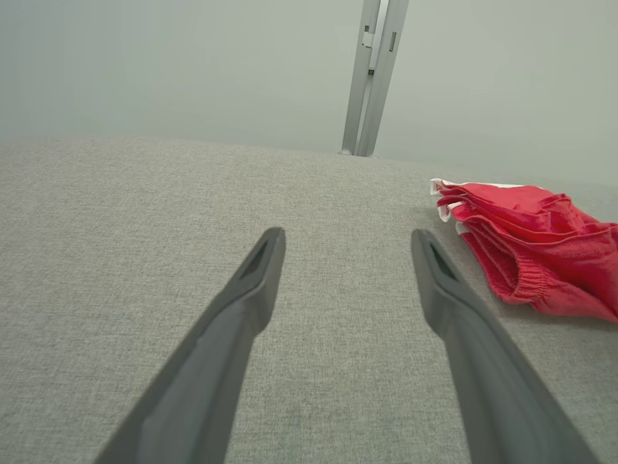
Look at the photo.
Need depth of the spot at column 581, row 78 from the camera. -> Approximately 63.3 cm.
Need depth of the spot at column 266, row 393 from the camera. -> Approximately 17.4 cm.
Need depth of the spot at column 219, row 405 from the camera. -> Approximately 6.4 cm.
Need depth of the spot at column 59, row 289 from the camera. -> Approximately 21.4 cm.
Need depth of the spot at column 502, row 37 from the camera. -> Approximately 58.6 cm.
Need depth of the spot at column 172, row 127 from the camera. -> Approximately 71.9 cm.
